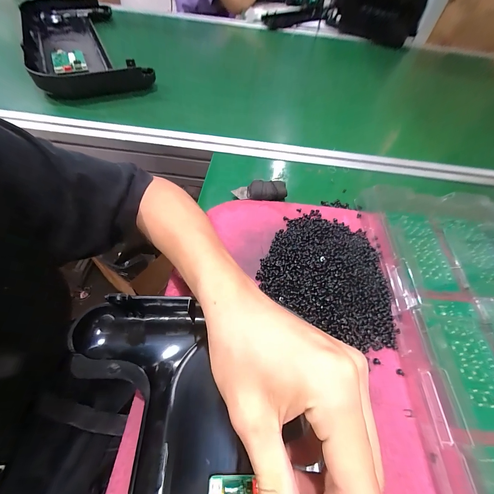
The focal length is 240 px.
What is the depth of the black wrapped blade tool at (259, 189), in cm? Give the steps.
Edge pixels: (231, 191), (287, 193)
Actual size across the line of sight ≈ 7.5 cm
Apparent size = sqrt((287 - 231)^2 + (193 - 191)^2) = 56 px
Distance from the camera = focal length * actual size / apparent size = 240 * 7.5 / 56 = 32.1 cm
